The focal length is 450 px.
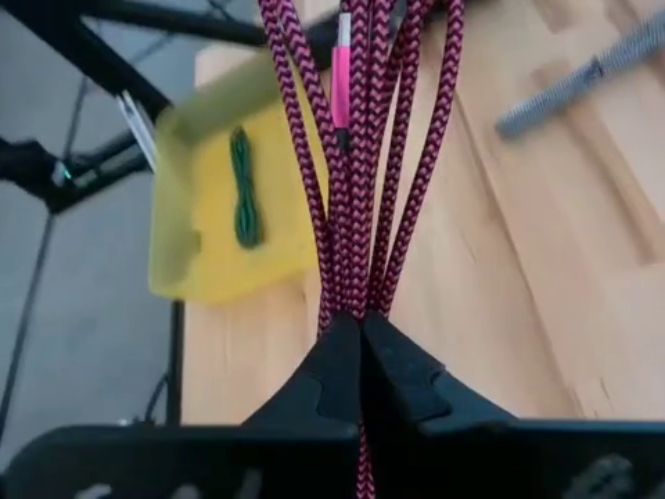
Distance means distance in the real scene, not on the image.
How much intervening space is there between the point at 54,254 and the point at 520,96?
240.9 cm

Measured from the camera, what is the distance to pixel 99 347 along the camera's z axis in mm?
1763

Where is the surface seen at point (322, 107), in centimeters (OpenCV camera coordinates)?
(-0.3, -3.3, 10.5)

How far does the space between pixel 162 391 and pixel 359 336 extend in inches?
16.61

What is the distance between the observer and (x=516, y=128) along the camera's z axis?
15.21 inches

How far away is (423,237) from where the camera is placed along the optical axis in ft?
1.29

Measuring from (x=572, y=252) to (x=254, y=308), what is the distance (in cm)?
28.2

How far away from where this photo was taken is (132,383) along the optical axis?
1599 millimetres

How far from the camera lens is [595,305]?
0.31 m

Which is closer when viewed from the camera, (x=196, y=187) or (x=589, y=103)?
(x=589, y=103)

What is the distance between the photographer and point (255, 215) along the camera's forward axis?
0.49 m

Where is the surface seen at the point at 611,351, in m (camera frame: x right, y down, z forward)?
(0.182, 0.066, 0.297)

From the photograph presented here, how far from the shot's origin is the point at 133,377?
63.18 inches

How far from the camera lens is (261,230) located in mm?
475

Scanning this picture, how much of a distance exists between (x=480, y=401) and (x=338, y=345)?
28 mm

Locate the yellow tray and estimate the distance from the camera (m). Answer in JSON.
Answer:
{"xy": [198, 180], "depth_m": 0.566}

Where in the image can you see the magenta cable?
(353,153)

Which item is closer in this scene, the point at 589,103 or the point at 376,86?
the point at 376,86

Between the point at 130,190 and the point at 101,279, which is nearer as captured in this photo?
the point at 101,279
